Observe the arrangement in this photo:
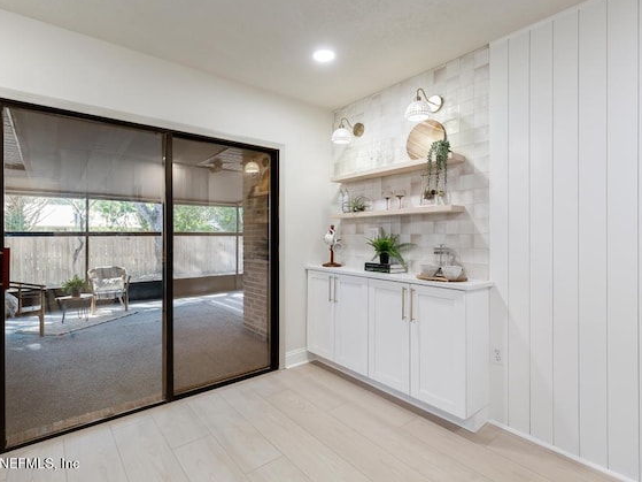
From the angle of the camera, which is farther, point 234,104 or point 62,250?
point 234,104

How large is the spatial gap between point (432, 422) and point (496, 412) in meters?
0.45

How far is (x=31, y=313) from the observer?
2.23 m

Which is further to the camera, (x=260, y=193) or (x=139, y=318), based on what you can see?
(x=260, y=193)

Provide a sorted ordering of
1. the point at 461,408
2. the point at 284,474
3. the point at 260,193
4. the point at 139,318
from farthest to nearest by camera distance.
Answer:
the point at 260,193, the point at 139,318, the point at 461,408, the point at 284,474

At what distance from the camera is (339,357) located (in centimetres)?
313

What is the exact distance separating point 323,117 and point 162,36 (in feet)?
5.72

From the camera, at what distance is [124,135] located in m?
2.55

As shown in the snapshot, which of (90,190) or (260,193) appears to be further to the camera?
(260,193)

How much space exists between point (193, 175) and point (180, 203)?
0.26m

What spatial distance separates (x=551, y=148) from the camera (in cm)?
217

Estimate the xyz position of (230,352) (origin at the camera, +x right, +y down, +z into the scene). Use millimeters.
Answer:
(-834, 1021, 3166)

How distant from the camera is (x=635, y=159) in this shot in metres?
1.86

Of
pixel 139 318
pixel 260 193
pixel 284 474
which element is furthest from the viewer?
pixel 260 193

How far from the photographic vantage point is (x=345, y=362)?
307cm

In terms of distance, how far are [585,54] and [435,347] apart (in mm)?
2006

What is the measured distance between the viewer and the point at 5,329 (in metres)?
2.11

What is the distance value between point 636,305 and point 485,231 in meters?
0.91

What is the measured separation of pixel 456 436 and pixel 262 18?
2956 mm

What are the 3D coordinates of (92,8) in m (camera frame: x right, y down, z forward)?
(-1.37, -1.39, 2.06)

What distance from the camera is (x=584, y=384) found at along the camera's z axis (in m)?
2.03

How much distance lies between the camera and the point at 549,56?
7.14ft

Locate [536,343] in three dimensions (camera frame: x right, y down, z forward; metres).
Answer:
(1.38, 0.65, 2.23)
